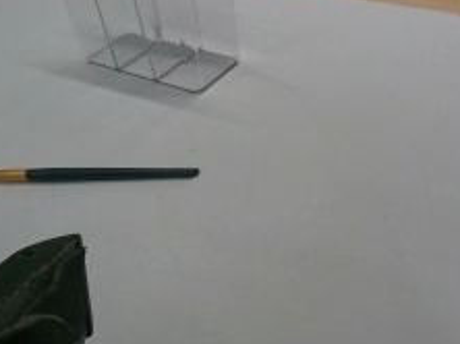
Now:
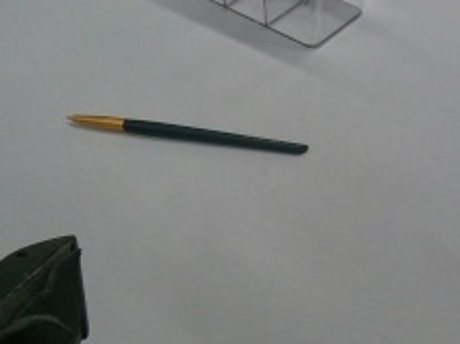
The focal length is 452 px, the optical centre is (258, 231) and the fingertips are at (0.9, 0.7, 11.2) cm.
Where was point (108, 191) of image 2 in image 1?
[14, 234]
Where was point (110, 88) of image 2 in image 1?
[12, 146]
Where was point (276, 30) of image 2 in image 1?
[164, 82]
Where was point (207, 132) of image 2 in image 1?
[106, 170]
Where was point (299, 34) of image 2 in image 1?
[185, 83]
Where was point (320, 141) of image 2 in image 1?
[211, 165]
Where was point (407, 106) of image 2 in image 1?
[284, 128]
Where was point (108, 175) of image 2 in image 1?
[13, 219]
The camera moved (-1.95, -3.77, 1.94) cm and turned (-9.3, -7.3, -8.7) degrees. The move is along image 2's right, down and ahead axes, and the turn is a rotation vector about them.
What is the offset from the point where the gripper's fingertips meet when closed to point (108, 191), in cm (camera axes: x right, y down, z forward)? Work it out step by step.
Match in image 1: (14, 234)
Lens distortion: small
Without the rotation = (14, 234) rotated by (9.3, 7.3, 8.7) degrees = (88, 131)
Shift in y = 131 − 191 = -60 px
Pixels from centre = 131 − 231 = -100 px
Depth = (focal length × move down − pixels from centre × move ahead) ÷ shift = (452 × (-3.77) − (-100) × 1.94) ÷ (-60) = (-1704.04 − (-194)) ÷ (-60) = -1510.04 ÷ (-60) = 25.2 cm
Right of the camera = (x − centre x) × depth ÷ focal length = (108 − 258) × 25.2 ÷ 452 = -8.4 cm
Down from the camera = (y − centre y) × depth ÷ focal length = (191 − 231) × 25.2 ÷ 452 = -2.2 cm
From the fingertips = (right, down, depth) − fingertips = (-8.4, -2.2, 25.2) − (0.9, 0.7, 11.2) = (-9.3, -2.9, 14.0) cm
Would the fingertips close on that exact spot? no
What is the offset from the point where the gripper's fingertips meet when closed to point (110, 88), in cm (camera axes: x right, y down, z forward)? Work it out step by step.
Match in image 1: (12, 146)
Lens distortion: small
Without the rotation = (12, 146) rotated by (9.3, 7.3, 8.7) degrees = (93, 42)
Shift in y = 42 − 88 = -46 px
Pixels from centre = 42 − 231 = -189 px
Depth = (focal length × move down − pixels from centre × move ahead) ÷ shift = (452 × (-3.77) − (-189) × 1.94) ÷ (-46) = (-1704.04 − (-366.66)) ÷ (-46) = -1337.38 ÷ (-46) = 29.1 cm
Right of the camera = (x − centre x) × depth ÷ focal length = (110 − 258) × 29.1 ÷ 452 = -9.5 cm
Down from the camera = (y − centre y) × depth ÷ focal length = (88 − 231) × 29.1 ÷ 452 = -9.2 cm
From the fingertips = (right, down, depth) − fingertips = (-9.5, -9.2, 29.1) − (0.9, 0.7, 11.2) = (-10.4, -9.9, 17.9) cm
Would the fingertips close on that exact spot? no
